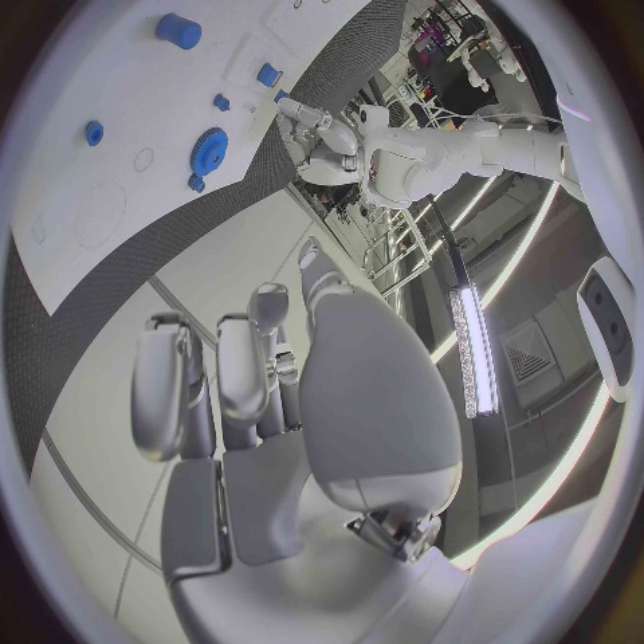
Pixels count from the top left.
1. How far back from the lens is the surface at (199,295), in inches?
About 37.3 inches
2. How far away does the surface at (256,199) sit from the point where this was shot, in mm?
About 533 millimeters
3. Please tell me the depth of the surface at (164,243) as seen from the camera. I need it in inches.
About 9.5 inches
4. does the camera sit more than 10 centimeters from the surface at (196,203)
Yes
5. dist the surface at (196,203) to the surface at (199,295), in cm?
About 84.3 centimeters
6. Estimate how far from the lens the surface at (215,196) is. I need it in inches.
About 11.8 inches
